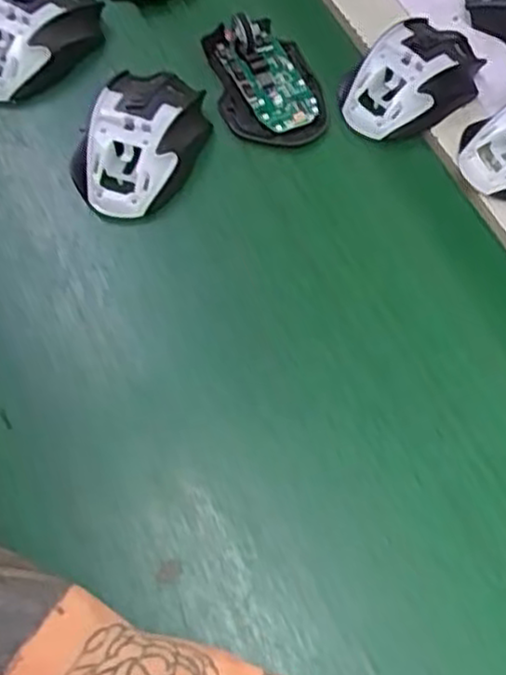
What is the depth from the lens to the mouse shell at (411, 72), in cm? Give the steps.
Edges: (344, 122), (467, 39)
True size parallel to the image plane ≈ 10.7 cm
Size in pixels = √((467 - 344)² + (122 - 39)²) = 148 px
Focal length ≈ 730 px
Depth = focal length × true size / size in pixels = 730 × 10.7 / 148 = 52.8 cm
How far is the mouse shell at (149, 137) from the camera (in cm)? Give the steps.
Edges: (173, 74), (99, 216)
True size parallel to the image plane ≈ 10.6 cm
Size in pixels = √((173 - 99)² + (216 - 74)²) = 160 px
Depth = focal length × true size / size in pixels = 730 × 10.6 / 160 = 48.4 cm
